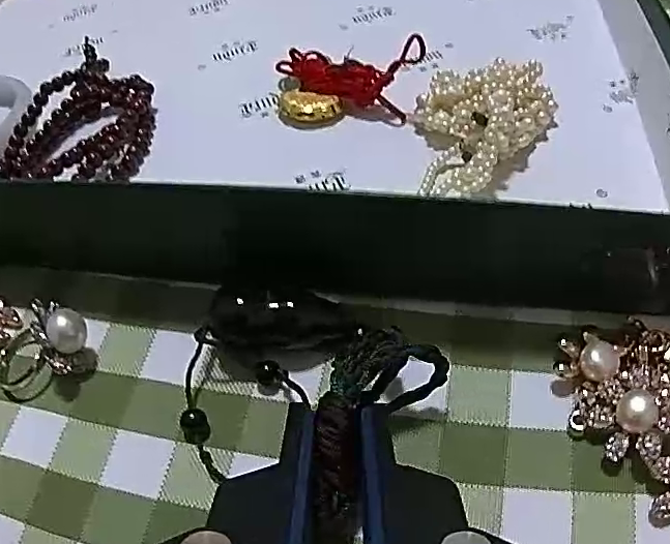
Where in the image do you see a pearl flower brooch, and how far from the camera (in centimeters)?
(665,408), 12.1 centimeters

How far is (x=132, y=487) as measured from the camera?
13.0cm

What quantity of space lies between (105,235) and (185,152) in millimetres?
56

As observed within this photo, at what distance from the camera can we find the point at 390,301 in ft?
0.519

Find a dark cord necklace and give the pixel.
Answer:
(277, 325)

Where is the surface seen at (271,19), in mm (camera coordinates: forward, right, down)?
(257, -27, -108)

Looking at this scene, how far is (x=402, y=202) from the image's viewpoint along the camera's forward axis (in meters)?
0.129

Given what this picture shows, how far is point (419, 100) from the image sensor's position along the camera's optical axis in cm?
19.9

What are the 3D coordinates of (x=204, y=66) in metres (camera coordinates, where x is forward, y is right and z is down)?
(0.236, -0.051, -0.080)

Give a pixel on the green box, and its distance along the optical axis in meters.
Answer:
(235, 232), 0.146 meters

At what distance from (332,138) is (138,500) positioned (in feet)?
0.407

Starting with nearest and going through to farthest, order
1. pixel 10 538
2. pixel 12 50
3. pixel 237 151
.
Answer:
pixel 10 538 < pixel 237 151 < pixel 12 50

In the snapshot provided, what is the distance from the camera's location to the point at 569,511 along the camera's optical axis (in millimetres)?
119

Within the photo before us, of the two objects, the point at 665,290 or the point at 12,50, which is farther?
the point at 12,50

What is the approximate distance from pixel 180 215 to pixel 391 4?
164 mm

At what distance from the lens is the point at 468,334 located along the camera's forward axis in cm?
15.0

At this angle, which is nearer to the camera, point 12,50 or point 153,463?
point 153,463

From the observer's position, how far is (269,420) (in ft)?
0.458

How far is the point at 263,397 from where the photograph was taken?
0.471 feet

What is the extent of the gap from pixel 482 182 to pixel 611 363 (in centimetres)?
6.3
